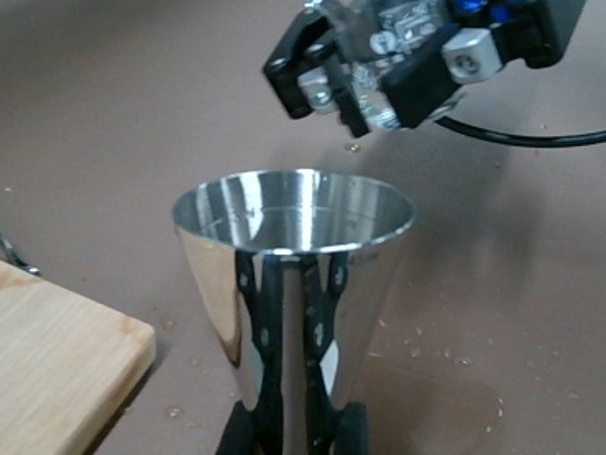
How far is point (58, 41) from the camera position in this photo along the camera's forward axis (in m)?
0.460

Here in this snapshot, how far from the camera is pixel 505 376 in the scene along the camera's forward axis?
291 millimetres

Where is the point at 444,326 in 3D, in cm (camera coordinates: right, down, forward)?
(6.9, 4.8, 30.9)

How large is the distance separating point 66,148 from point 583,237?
310 mm

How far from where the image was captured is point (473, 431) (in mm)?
267

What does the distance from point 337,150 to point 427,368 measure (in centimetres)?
16.9

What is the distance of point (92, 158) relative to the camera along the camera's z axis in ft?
1.200

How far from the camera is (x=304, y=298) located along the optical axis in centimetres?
10.6

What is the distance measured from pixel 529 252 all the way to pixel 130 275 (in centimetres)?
21.8

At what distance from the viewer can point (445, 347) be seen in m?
0.299

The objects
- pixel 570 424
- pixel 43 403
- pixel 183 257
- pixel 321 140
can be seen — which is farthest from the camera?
pixel 321 140

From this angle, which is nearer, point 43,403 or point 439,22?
point 43,403

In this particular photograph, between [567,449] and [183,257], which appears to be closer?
[567,449]

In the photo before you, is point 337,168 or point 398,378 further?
point 337,168

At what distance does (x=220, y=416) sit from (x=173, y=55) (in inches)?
11.87

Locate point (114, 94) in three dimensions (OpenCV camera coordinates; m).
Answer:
(-0.123, -0.087, 0.420)

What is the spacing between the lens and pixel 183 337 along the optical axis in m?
0.281

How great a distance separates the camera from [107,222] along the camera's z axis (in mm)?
327

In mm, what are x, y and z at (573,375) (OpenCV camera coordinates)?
(129, 70, 297)

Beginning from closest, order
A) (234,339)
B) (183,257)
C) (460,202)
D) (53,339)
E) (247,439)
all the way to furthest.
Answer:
(234,339)
(247,439)
(53,339)
(183,257)
(460,202)

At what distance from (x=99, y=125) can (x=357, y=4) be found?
199mm

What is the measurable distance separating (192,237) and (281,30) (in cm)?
45.2

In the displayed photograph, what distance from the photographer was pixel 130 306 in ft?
0.949
